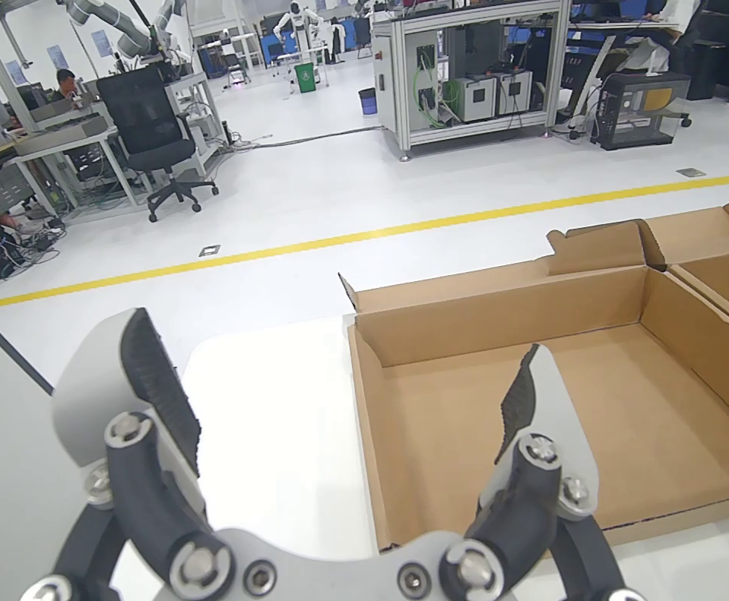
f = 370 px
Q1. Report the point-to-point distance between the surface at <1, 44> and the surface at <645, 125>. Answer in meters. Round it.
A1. 6.2 meters.

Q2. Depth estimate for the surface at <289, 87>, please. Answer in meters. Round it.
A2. 5.8 meters.

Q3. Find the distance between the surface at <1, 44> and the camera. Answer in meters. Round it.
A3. 3.5 meters.

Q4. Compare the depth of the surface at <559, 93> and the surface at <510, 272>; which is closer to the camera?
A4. The surface at <510, 272>.

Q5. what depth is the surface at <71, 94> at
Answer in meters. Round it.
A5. 3.7 meters.

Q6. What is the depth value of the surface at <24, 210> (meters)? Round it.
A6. 3.3 meters.

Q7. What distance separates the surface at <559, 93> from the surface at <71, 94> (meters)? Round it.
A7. 4.8 meters.

